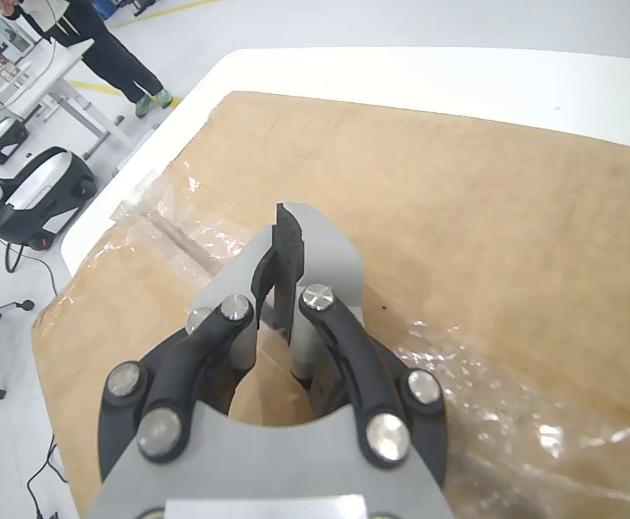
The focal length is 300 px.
> From the camera, how far is the surface at (165,26) in centimetres? Number only.
289
> From where this photo was taken, how far away is the surface at (108,105) in centimetres? Number only.
240
> What's the distance from my viewpoint to the surface at (95,93) in centimetres? Number only.
272
> how far away is the surface at (108,105) from the surface at (305,22)
(Unit: centimetres) Number only.
194
> How much further from the camera does the surface at (305,22) appear to be than the surface at (519,101) in centimetres? Number only.
145
